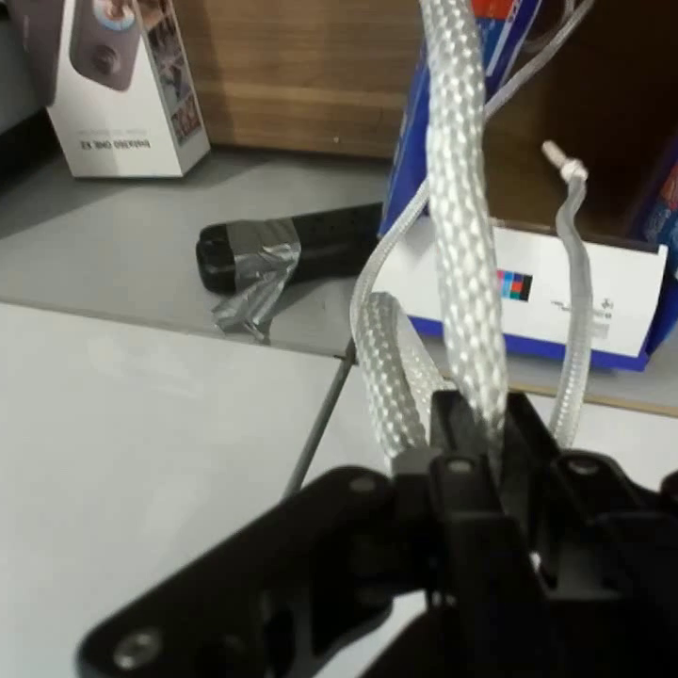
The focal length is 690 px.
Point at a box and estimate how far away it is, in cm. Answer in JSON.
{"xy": [109, 64], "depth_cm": 55.0}
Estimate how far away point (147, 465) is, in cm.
36.6
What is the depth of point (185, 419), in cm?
39.3
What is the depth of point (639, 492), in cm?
12.4
